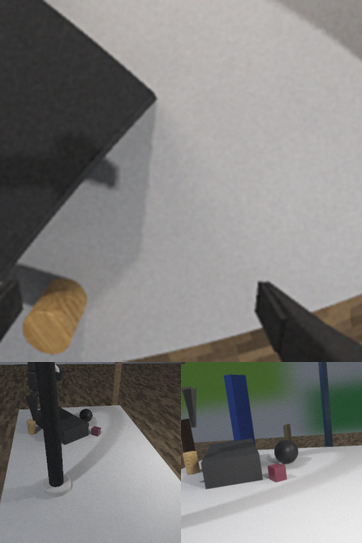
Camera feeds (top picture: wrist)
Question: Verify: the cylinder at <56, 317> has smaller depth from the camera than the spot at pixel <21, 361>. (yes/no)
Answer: yes

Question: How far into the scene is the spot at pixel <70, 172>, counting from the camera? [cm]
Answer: 21.1 cm

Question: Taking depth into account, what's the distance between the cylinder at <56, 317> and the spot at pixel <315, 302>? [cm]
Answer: 22.4 cm

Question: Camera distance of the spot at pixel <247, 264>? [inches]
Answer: 11.5 in

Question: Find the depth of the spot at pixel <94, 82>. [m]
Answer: 0.203 m

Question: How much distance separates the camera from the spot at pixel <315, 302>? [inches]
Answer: 11.8 in

